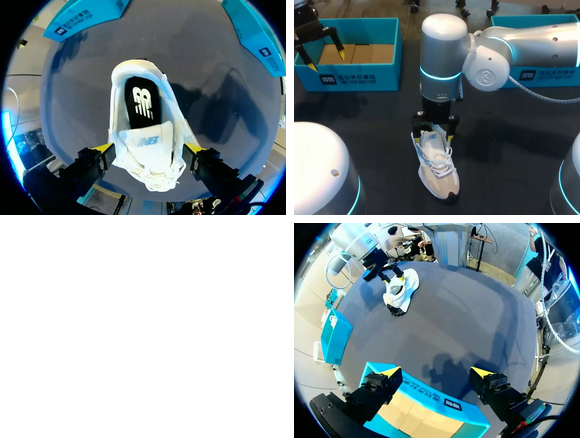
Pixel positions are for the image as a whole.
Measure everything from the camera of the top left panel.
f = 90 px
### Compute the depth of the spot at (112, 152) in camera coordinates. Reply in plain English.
97 millimeters or so.

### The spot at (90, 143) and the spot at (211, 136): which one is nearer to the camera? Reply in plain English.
That would be the spot at (211, 136).

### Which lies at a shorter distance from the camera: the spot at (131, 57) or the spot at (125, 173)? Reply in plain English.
Closer: the spot at (131, 57)

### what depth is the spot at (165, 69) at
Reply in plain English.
It's roughly 187 millimeters from the lens.

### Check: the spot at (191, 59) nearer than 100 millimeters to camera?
nope

